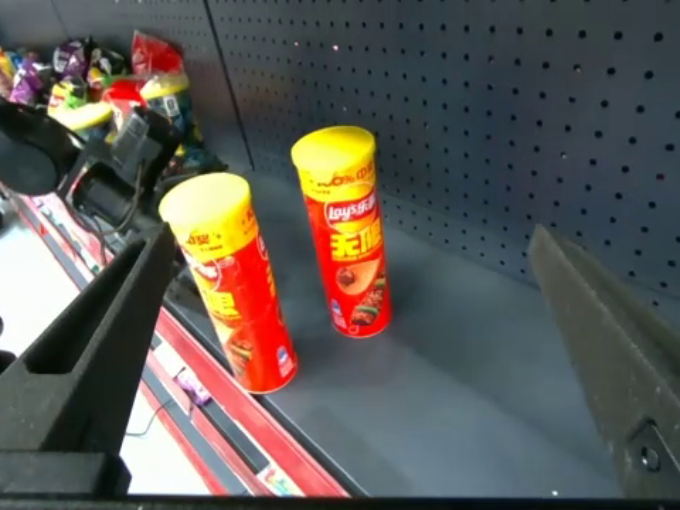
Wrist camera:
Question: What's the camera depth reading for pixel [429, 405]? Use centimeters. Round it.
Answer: That's 41 cm.

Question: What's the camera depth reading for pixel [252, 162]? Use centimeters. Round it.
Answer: That's 83 cm.

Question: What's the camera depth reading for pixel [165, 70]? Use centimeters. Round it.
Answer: That's 81 cm.

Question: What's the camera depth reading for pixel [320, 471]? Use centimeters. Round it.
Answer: That's 38 cm.

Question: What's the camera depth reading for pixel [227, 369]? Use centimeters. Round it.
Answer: That's 49 cm.

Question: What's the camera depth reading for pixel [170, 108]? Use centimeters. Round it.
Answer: That's 63 cm.

